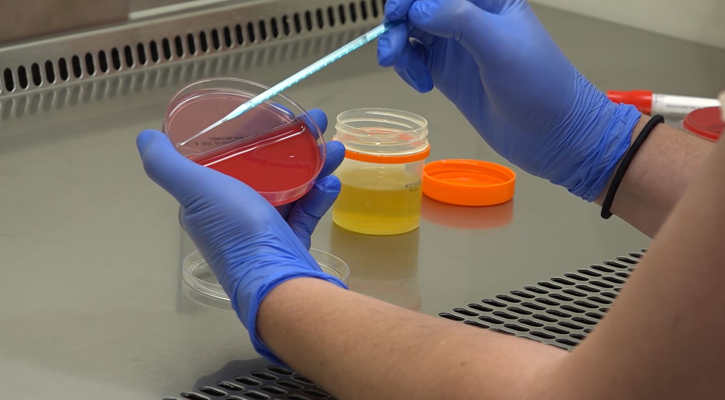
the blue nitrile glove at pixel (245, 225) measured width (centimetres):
9
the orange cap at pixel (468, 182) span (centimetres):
6
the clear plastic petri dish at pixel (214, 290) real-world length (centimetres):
9
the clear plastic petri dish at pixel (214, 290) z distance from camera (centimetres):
72
